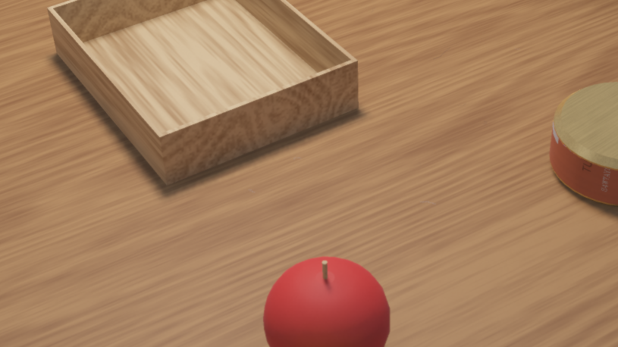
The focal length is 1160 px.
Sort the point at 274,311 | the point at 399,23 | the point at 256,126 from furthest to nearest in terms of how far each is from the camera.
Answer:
the point at 399,23, the point at 256,126, the point at 274,311

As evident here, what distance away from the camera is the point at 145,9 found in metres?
0.839

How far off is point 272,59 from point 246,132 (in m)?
0.100

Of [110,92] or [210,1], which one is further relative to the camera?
[210,1]

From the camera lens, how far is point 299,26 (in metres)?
0.784

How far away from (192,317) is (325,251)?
8.6cm

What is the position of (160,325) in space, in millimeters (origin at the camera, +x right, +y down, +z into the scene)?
(-79, 81, 616)

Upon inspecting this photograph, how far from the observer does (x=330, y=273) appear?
1.833ft

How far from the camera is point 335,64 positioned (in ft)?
2.485

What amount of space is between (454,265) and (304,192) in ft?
0.350

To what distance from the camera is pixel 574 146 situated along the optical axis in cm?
66.7

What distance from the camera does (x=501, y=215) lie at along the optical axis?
2.206ft

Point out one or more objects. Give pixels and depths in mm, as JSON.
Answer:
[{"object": "tray", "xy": [202, 70], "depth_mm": 793}]

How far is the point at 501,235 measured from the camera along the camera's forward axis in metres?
0.660

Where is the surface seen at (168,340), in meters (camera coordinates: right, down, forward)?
(-0.073, 0.088, 0.607)

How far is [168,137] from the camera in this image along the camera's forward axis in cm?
68.5

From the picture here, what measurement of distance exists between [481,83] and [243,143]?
0.558 feet

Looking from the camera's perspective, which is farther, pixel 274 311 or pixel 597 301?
pixel 597 301
